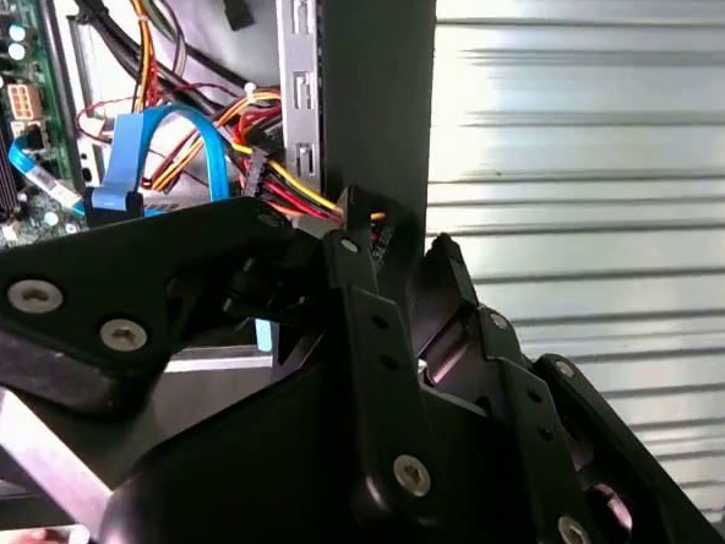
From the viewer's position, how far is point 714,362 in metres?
0.440

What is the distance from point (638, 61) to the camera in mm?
332

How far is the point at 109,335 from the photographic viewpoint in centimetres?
6.7

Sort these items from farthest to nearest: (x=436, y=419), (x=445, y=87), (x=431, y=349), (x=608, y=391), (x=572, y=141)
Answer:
(x=608, y=391)
(x=572, y=141)
(x=445, y=87)
(x=431, y=349)
(x=436, y=419)

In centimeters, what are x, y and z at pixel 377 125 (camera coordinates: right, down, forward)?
(0.5, -4.7, 15.5)

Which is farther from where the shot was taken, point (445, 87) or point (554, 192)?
point (554, 192)

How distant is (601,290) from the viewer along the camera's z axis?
398 millimetres

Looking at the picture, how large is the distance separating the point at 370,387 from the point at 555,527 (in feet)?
0.108

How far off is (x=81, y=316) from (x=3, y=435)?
1.9 cm

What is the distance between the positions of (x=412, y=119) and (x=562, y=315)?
11.88 inches

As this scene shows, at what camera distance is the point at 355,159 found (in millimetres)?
158

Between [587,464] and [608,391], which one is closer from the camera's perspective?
[587,464]

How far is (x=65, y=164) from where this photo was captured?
0.295 metres

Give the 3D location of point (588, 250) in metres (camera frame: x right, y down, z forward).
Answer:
(0.178, -0.017, 0.382)

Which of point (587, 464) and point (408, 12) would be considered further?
point (408, 12)

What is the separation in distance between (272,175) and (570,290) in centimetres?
31.1

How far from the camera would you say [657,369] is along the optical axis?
436mm

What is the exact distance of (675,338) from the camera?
1.395 feet

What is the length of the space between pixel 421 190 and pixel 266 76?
187 millimetres

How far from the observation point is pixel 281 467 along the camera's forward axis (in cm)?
6.5

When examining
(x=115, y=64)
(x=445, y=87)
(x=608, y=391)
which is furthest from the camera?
(x=608, y=391)

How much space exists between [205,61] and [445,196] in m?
0.183

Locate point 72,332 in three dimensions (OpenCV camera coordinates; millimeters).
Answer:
(-39, 8, 64)
